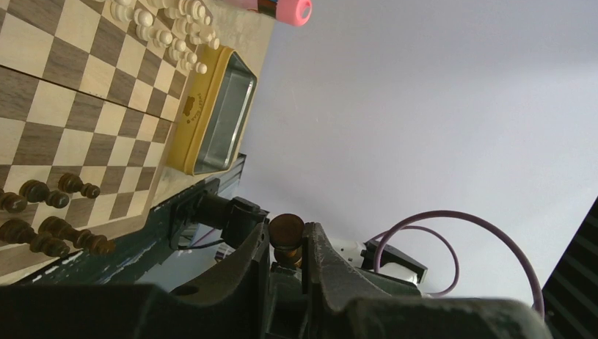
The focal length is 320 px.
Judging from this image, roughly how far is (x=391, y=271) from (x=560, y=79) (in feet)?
2.114

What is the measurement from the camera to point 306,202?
35.32 inches

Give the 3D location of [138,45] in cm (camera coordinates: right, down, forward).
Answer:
(-14.3, -11.0, 28.5)

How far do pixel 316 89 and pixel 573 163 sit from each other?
2.209ft

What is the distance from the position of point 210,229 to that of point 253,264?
683 millimetres

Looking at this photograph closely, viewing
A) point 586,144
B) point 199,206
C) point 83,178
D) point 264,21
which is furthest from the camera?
point 586,144

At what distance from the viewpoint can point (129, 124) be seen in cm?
31.1

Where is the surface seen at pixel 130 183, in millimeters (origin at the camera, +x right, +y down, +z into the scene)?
(-184, 16, 348)

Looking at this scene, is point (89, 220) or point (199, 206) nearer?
point (89, 220)

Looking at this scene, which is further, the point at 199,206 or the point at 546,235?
the point at 546,235

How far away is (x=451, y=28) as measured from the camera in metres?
0.744

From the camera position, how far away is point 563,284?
1583 mm

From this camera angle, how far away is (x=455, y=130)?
31.13 inches

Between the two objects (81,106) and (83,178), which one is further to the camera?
(83,178)

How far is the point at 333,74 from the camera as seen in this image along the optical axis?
81.1cm

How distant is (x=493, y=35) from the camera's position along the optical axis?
0.732 metres

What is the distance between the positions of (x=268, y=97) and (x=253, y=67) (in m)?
0.138

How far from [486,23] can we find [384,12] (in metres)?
0.240

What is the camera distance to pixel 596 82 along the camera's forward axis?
715 millimetres

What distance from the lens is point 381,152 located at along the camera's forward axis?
0.833 m

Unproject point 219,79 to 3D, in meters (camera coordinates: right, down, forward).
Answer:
(-0.102, -0.116, 0.413)

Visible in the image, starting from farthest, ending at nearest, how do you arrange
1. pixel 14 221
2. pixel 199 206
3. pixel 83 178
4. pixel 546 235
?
1. pixel 546 235
2. pixel 199 206
3. pixel 83 178
4. pixel 14 221

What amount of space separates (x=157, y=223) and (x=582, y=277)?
198.9 centimetres
